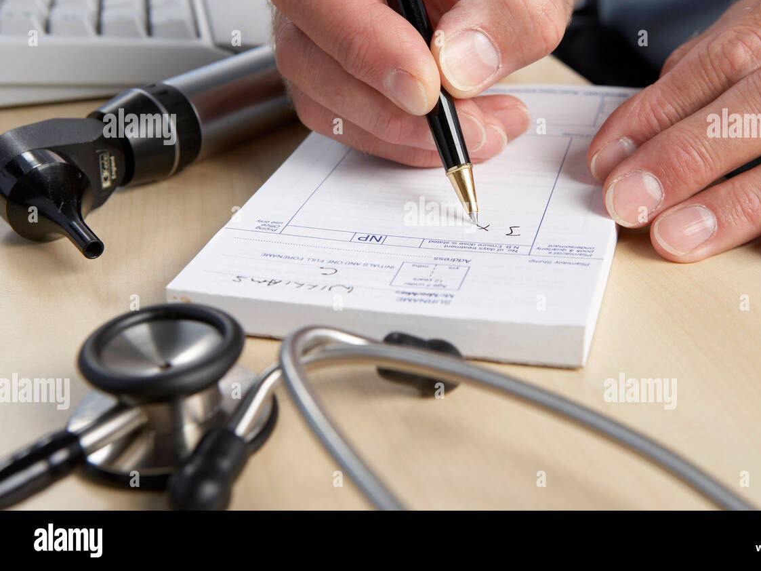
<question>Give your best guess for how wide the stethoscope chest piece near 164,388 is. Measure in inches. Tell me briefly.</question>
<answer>Probably around 1.6 in.</answer>
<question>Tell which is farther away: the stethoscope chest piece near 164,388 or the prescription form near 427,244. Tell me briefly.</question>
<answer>The prescription form, it's more distant.</answer>
